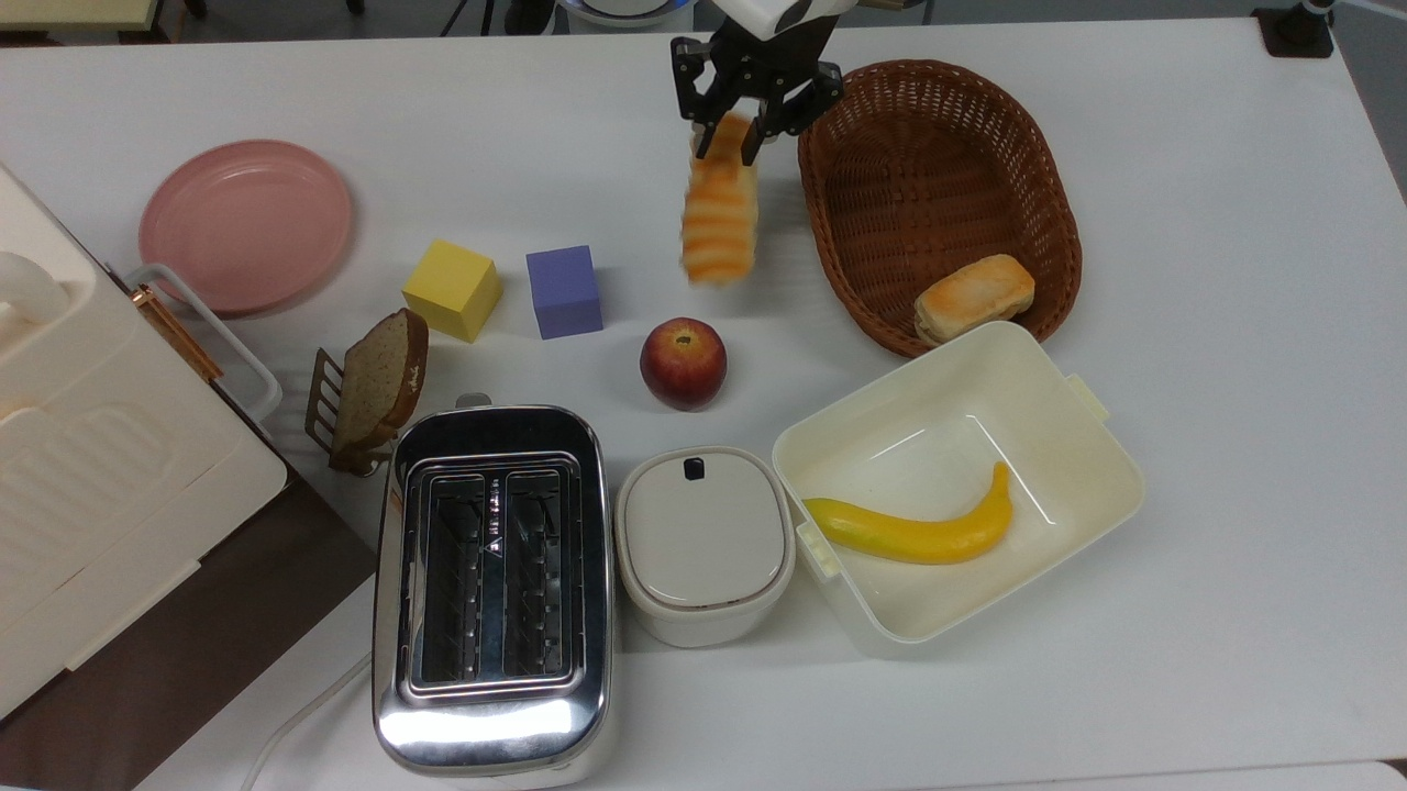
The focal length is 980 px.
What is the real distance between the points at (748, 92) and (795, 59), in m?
0.07
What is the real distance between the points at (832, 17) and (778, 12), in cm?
8.3
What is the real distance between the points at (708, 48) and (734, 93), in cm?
4.0
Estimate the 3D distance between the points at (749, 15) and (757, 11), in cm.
0.8
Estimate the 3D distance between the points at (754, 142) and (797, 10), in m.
0.18
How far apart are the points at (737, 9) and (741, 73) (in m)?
0.11
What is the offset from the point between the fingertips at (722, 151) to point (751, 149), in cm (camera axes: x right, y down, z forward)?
2.3, 0.3, -1.4
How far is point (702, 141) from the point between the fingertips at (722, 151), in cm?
3.2
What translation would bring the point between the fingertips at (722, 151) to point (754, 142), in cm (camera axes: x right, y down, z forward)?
2.6, -0.2, -2.1
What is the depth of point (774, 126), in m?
0.78
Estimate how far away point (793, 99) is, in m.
0.79
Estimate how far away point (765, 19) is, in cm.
60.5
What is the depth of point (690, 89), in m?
0.74
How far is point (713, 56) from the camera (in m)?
0.72
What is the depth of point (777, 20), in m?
0.61
